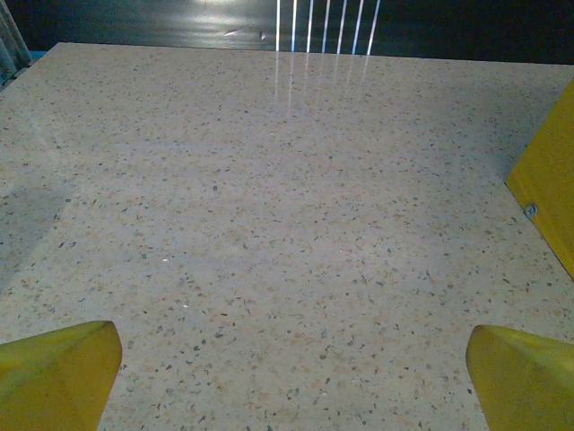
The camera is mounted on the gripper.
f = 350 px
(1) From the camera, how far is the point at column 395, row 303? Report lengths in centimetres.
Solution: 19.3 centimetres
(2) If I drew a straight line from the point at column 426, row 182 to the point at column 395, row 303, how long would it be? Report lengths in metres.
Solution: 0.112 metres
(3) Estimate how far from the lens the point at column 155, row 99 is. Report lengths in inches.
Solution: 13.0 inches
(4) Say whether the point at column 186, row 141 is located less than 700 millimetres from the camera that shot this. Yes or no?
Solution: Yes
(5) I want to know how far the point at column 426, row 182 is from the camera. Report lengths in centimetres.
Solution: 26.4 centimetres
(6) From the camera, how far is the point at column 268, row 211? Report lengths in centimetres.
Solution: 23.6 centimetres
